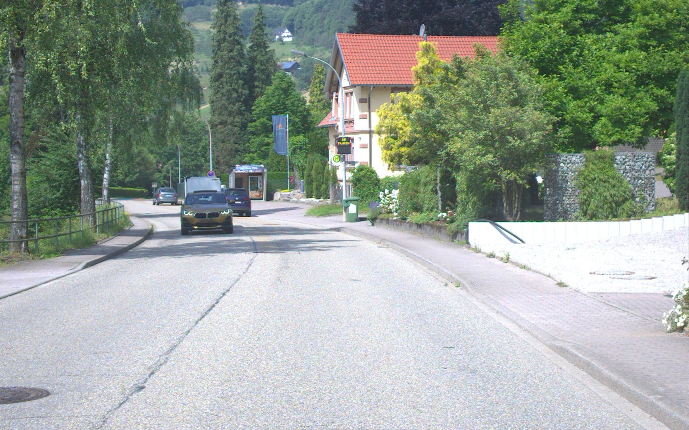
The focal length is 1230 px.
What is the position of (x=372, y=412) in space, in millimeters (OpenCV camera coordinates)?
(215, 1415, 8666)

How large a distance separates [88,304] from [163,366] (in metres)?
6.45

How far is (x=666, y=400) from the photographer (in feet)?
28.3

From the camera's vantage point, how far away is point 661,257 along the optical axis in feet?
77.4

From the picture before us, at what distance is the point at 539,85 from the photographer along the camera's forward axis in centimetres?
3162

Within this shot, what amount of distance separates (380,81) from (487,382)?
70.4m

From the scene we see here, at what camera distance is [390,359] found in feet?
36.9

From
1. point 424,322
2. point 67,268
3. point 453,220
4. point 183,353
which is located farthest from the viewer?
point 453,220

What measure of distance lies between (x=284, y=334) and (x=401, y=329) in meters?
1.37

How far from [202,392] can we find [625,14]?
33.9 meters

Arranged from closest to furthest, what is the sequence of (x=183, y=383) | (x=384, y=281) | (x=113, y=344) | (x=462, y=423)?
(x=462, y=423), (x=183, y=383), (x=113, y=344), (x=384, y=281)

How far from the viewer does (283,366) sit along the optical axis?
1078 cm

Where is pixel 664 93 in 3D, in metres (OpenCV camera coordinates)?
(9.99, -3.60, 38.05)

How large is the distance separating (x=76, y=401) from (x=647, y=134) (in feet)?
99.0

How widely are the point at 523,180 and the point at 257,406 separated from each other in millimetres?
22646

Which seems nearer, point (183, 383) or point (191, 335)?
point (183, 383)

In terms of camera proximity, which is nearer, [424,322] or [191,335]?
[191,335]

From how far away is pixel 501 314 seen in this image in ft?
50.7

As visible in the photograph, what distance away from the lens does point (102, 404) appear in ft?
29.1

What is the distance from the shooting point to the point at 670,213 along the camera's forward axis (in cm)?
2980

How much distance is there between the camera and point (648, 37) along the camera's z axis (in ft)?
126

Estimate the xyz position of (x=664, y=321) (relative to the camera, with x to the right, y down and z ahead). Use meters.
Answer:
(3.61, 1.24, 13.80)

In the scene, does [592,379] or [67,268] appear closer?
[592,379]
